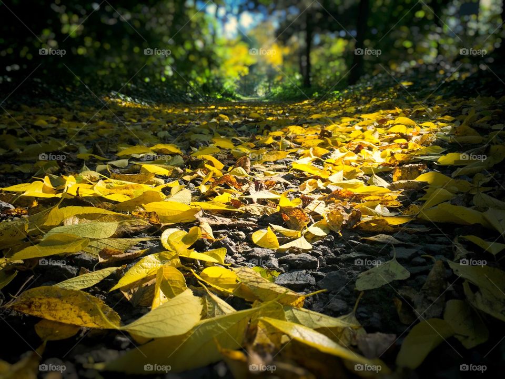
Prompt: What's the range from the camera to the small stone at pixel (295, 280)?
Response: about 11.7 in

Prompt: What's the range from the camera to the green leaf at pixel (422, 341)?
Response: about 9.0 in

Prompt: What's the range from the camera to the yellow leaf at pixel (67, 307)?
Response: about 9.7 in

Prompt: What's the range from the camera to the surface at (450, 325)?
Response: about 9.5 in

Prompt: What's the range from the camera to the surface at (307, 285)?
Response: about 11.6 in

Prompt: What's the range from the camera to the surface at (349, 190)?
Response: about 17.2 in

